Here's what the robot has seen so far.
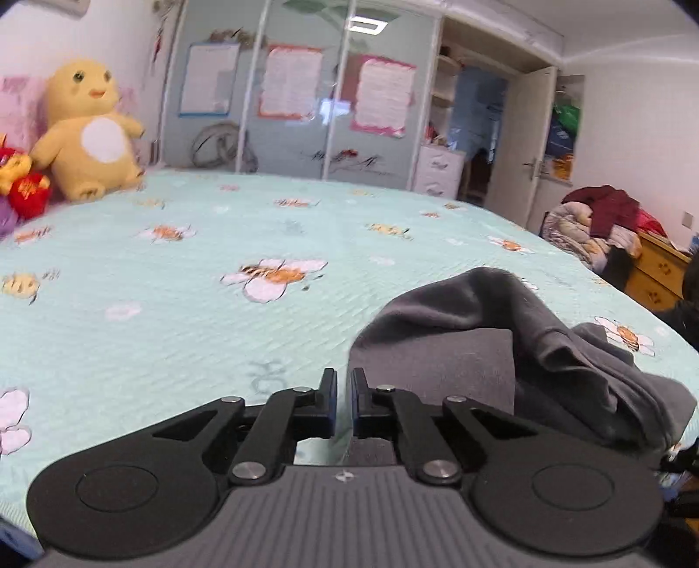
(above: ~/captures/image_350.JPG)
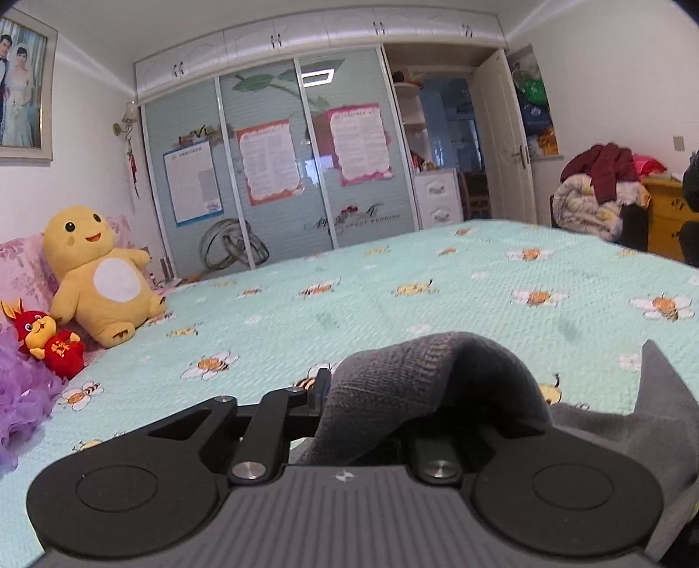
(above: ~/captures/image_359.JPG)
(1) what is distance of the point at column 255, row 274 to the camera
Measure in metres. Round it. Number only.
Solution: 1.5
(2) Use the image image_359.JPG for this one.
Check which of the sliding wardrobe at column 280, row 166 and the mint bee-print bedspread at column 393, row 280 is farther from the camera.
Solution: sliding wardrobe
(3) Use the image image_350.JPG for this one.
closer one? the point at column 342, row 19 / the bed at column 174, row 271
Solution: bed at column 174, row 271
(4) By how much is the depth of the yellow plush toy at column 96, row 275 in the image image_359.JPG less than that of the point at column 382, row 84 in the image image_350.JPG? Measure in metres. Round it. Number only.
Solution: 1.1
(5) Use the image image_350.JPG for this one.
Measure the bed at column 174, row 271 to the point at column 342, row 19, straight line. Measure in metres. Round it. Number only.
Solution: 2.4
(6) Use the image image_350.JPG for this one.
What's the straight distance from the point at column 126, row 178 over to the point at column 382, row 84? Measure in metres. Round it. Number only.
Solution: 1.9
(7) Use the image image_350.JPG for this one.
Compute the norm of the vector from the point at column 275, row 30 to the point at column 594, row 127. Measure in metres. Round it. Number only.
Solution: 2.6
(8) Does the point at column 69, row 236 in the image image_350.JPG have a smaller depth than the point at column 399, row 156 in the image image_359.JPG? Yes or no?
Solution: yes
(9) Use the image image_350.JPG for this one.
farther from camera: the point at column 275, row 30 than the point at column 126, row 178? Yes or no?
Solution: yes
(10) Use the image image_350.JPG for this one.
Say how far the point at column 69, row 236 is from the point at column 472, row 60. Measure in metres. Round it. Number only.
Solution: 3.5
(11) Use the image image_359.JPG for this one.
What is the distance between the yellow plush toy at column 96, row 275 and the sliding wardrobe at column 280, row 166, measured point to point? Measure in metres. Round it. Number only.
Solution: 1.7
